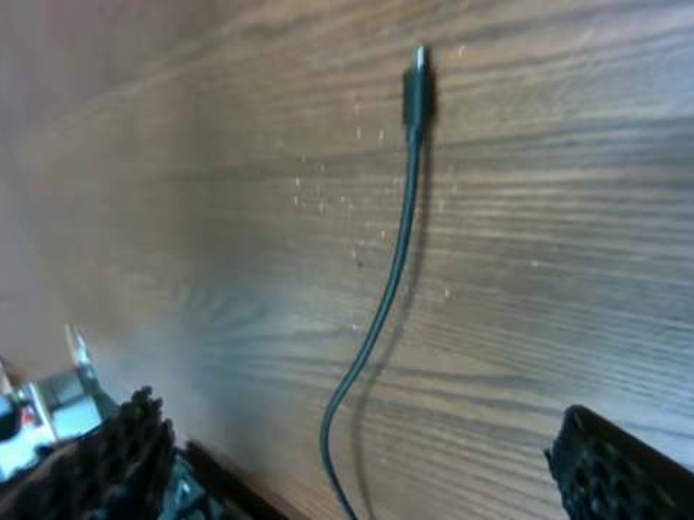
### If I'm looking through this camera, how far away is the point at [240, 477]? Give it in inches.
17.7 in

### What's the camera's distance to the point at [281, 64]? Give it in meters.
0.224 m

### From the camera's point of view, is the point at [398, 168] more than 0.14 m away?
yep

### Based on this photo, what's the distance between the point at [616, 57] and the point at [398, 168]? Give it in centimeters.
8.8 cm

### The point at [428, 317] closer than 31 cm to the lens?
yep

